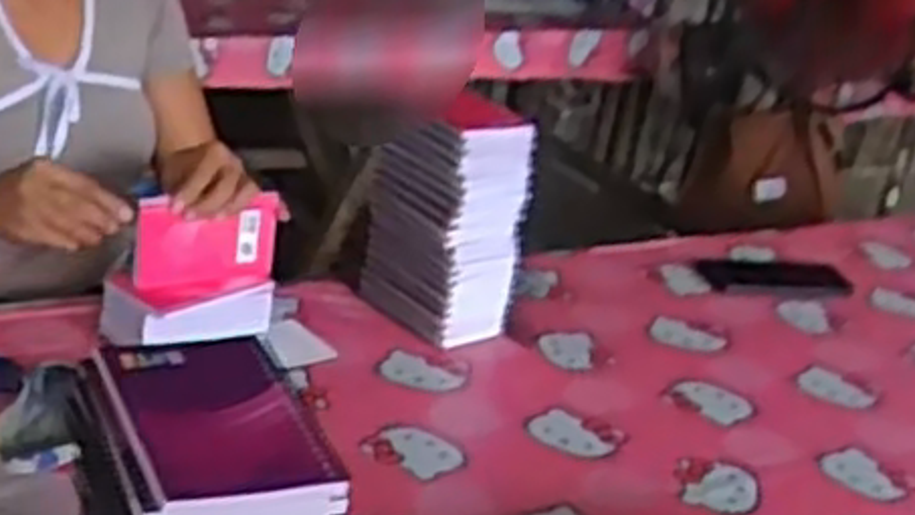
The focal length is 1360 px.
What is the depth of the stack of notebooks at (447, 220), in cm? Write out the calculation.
Edge pixels: (466, 91), (426, 340)
Actual size ≈ 24.6 cm
Size in pixels = √((466 - 426)² + (340 - 91)²) = 252 px
Depth = focal length · actual size / size in pixels = 1360 · 24.6 / 252 = 132.8 cm
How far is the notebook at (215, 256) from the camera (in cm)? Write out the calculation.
Edge pixels: (132, 248), (274, 248)
Actual size ≈ 12.8 cm
Size in pixels = 274 - 132 = 142 px
Depth = focal length · actual size / size in pixels = 1360 · 12.8 / 142 = 122.6 cm
